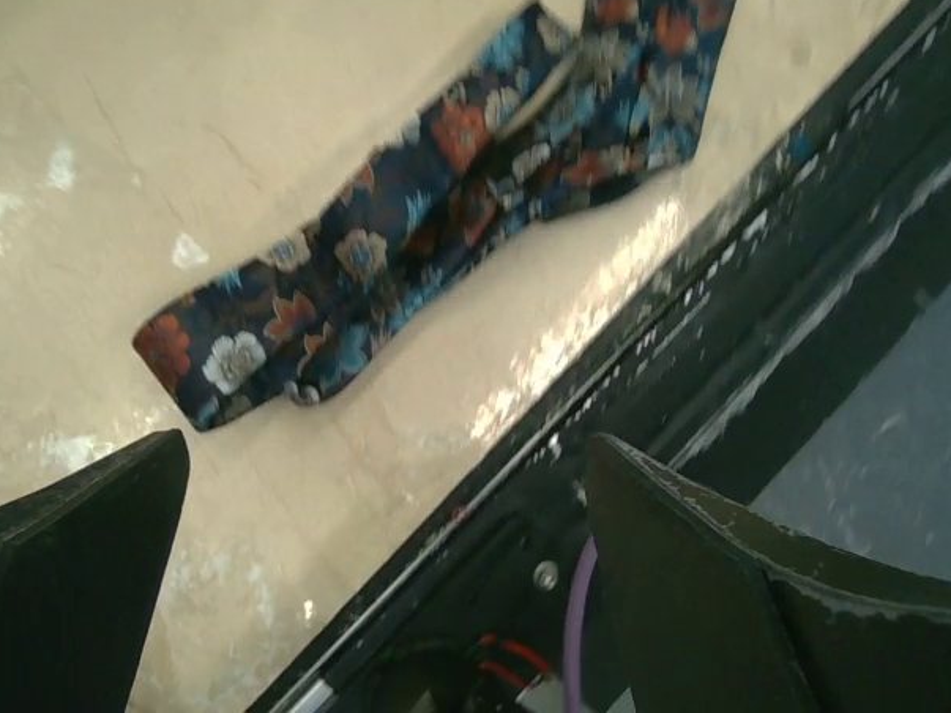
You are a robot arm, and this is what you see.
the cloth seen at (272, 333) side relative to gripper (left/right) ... left
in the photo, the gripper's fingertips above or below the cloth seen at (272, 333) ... below
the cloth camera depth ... 11.6 in
